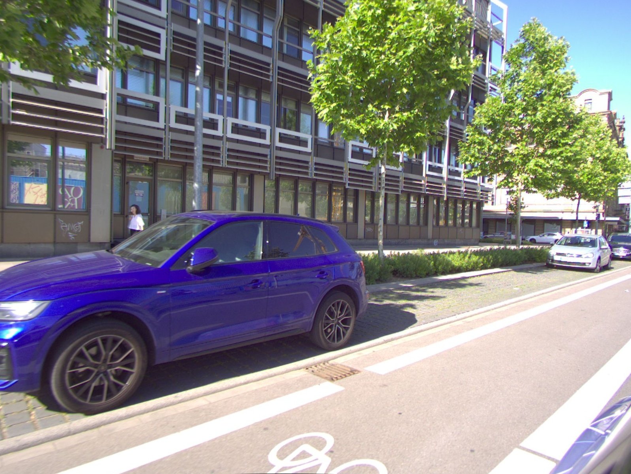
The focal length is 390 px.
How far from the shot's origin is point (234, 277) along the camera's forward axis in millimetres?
3907

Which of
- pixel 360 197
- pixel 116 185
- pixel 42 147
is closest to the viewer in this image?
pixel 42 147

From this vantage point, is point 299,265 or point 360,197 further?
point 360,197

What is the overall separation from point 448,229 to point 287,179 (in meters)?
15.3

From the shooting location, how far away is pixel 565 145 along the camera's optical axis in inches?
648

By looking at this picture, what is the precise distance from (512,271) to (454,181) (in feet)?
50.2

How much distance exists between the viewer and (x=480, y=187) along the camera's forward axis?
3132 centimetres

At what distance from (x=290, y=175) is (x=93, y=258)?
651 inches

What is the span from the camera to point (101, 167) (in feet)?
38.6

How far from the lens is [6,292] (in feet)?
9.43

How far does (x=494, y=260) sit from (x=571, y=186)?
14314 mm

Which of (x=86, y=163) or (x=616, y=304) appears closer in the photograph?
(x=616, y=304)

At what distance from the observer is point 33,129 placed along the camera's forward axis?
10501 mm

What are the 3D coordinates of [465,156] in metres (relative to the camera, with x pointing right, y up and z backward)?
(7.19, 3.74, -19.49)

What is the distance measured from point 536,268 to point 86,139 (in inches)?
646

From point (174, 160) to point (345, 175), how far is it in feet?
30.2

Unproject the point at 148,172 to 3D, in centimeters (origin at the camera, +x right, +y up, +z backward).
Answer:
(-675, 250, -1533)

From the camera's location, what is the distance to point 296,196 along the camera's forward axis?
67.4ft

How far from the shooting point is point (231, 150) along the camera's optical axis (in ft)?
57.7

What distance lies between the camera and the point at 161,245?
13.4 ft

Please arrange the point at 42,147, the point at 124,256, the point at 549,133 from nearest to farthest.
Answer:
the point at 124,256 → the point at 42,147 → the point at 549,133

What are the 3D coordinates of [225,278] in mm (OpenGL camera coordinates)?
(-899, -394, -3829)

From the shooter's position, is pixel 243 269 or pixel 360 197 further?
pixel 360 197
